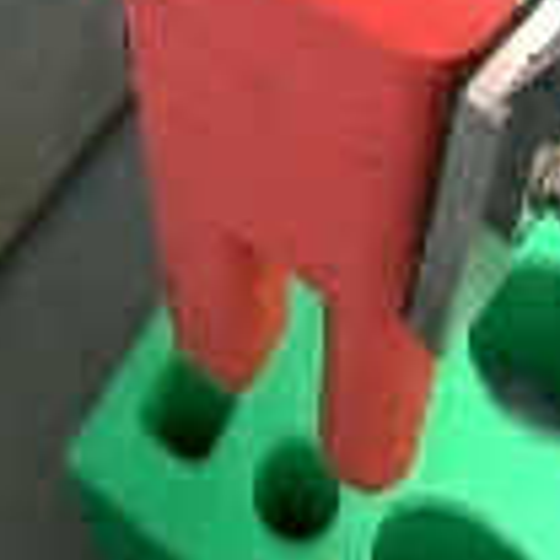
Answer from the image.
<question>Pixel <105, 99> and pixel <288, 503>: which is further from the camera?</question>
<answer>pixel <105, 99></answer>
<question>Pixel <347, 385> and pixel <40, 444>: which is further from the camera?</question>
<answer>pixel <40, 444></answer>
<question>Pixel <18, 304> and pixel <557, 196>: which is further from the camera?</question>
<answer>pixel <18, 304></answer>
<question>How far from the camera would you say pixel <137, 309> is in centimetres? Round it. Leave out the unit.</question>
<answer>35</answer>
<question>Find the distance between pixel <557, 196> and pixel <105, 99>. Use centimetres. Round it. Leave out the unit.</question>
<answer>30</answer>
